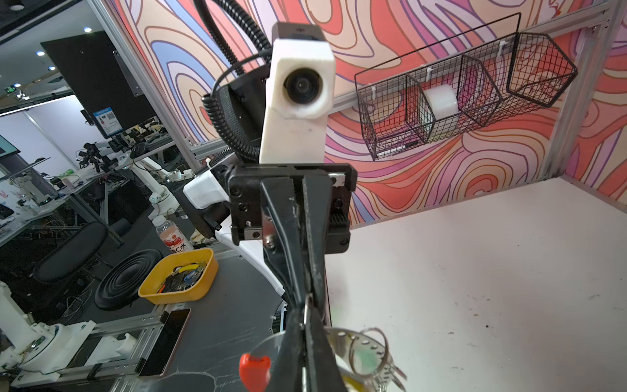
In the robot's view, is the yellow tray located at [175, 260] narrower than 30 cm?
Yep.
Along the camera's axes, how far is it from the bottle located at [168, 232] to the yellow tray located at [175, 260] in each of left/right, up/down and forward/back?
Right by 2.1 cm, down by 9.9 cm and forward by 0.6 cm.
